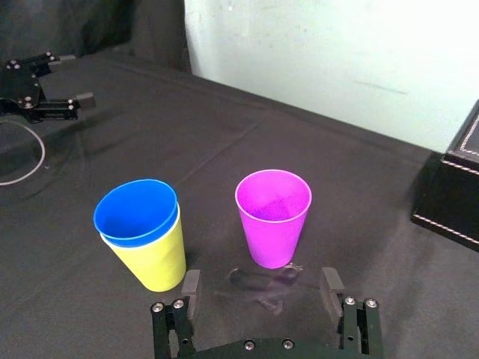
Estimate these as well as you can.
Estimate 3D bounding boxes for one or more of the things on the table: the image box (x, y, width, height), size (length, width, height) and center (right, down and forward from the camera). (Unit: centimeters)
1. yellow plastic cup: [100, 206, 86, 86], [5.7, 1.9, 8.1], [-6.8, 7.4, 24.9] cm
2. pink plastic cup: [235, 169, 77, 100], [6.3, 6.2, 8.3], [3.0, 4.2, 27.5] cm

